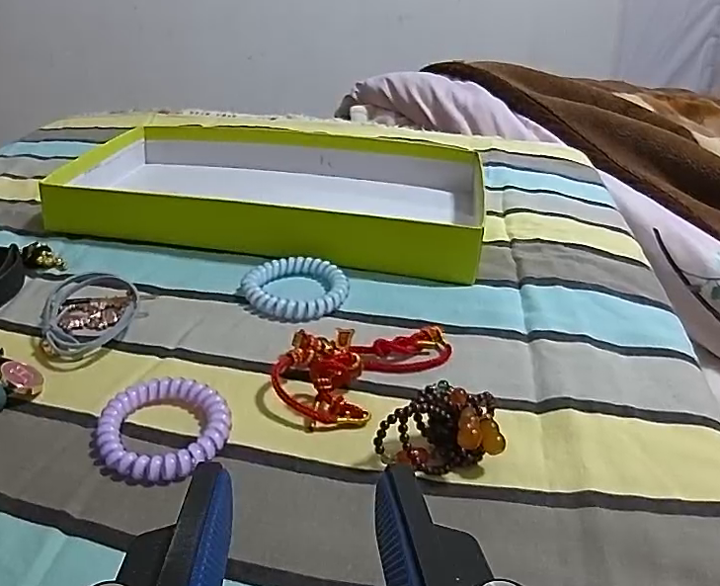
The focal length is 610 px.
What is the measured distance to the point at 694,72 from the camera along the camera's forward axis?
198.6 centimetres

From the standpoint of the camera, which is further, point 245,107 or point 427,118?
point 245,107

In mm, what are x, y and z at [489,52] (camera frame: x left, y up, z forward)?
(-388, 702, 1661)

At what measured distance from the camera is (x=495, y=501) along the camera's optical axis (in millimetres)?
202

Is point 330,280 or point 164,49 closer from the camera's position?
point 330,280

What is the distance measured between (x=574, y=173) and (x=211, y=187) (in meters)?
0.318

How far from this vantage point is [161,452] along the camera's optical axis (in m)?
0.210

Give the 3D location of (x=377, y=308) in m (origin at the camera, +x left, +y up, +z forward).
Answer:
(-0.009, -0.008, 0.308)

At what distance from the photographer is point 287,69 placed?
1486 millimetres

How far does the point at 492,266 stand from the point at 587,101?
586 mm

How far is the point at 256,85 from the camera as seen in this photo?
147.7cm

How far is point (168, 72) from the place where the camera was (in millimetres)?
1377

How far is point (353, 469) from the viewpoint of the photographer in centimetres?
21.2

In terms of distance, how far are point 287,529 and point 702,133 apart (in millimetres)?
930

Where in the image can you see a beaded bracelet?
(442, 428)

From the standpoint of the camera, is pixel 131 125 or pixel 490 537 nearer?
pixel 490 537

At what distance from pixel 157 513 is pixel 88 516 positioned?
0.079 ft

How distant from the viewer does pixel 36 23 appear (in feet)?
3.901
